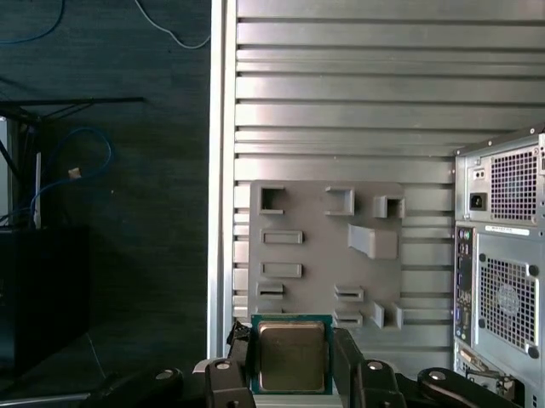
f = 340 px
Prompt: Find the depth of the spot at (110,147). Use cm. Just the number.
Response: 135.5

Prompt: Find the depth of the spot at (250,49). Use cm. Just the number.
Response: 49.1

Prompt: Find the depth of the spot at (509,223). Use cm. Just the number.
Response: 37.6

